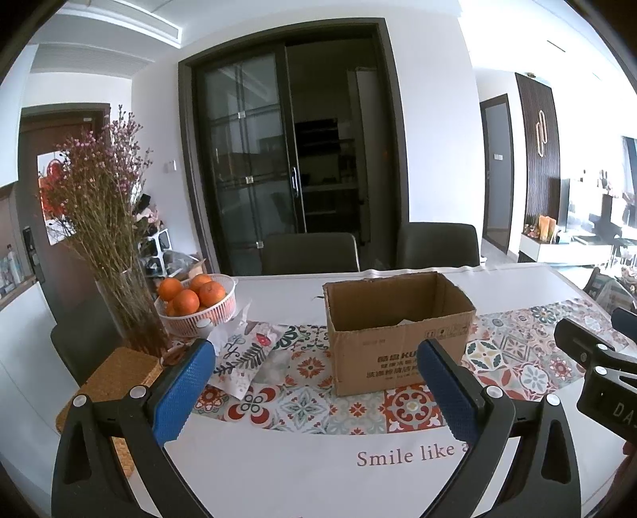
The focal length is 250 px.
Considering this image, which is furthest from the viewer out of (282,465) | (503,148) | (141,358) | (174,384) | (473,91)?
(503,148)

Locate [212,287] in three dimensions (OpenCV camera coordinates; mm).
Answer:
(-261, 42, 582)

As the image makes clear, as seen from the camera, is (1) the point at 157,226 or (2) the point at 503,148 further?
(2) the point at 503,148

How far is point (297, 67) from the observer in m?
1.395

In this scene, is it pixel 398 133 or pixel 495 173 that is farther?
pixel 495 173

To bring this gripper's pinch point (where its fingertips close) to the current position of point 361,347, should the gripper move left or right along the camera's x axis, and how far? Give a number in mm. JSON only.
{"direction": "right", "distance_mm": 65}

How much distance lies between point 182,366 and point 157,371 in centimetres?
38.1

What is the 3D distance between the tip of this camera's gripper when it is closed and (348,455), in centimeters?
27.7

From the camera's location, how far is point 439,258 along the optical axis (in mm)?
928

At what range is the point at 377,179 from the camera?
1650 mm

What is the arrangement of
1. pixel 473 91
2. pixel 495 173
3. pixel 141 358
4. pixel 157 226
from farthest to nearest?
pixel 495 173
pixel 157 226
pixel 473 91
pixel 141 358

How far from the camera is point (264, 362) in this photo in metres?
0.481

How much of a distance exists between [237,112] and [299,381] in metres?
1.781

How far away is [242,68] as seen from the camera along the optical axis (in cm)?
128.2

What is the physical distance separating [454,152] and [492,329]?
133.7 centimetres

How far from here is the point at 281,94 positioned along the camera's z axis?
1.353 metres

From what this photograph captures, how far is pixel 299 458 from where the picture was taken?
27.9cm

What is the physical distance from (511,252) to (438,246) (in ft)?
8.047

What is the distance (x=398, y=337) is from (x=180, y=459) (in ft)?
1.315

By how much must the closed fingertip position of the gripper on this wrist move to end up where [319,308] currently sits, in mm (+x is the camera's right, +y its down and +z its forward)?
(10, 66, 526)

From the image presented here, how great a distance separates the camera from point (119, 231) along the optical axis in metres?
0.369

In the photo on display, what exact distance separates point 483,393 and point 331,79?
6.635 ft

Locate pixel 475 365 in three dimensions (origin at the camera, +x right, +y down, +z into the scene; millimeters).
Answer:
(316, 186, 383)

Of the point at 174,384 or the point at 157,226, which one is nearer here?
the point at 174,384

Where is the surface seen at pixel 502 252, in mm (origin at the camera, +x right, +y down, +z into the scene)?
(2505, -249, 2580)

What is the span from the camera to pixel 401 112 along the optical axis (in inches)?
48.76

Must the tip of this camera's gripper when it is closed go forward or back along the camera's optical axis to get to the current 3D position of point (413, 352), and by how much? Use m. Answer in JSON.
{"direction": "forward", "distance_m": 0.207}
